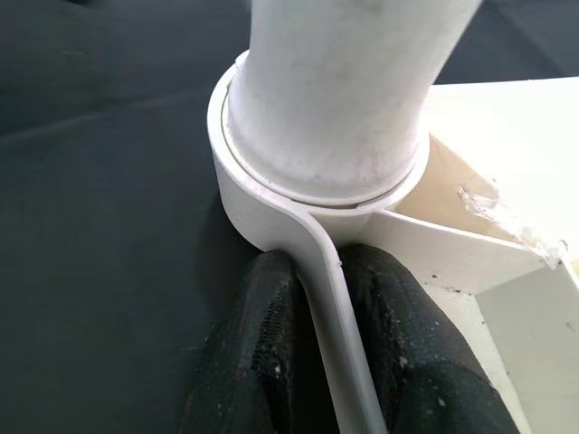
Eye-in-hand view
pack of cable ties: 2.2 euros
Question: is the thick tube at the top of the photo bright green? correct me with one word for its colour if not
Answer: white

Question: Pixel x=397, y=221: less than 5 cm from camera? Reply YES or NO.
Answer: NO

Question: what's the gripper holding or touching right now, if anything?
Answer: its dark fingers are on either side of a thin white strip that curves off the ring-shaped holder.

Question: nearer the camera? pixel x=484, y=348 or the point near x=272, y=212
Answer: the point near x=272, y=212

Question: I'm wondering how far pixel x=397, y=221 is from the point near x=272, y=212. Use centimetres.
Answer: 3.2 cm

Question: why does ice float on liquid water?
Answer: ice is less dense than liquid water because its molecules spread out into an open crystal structure when it freezes.

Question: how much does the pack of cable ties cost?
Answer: 2.2 euros

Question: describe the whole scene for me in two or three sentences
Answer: a thick white tube stands inside a white ring-shaped holder, with a curved white strip running down from it between two dark gripper fingers. on the right there's a pale, box-like piece with angled walls and some clear, glue-like residue near its edge. the background is a dark, mostly plain surface.

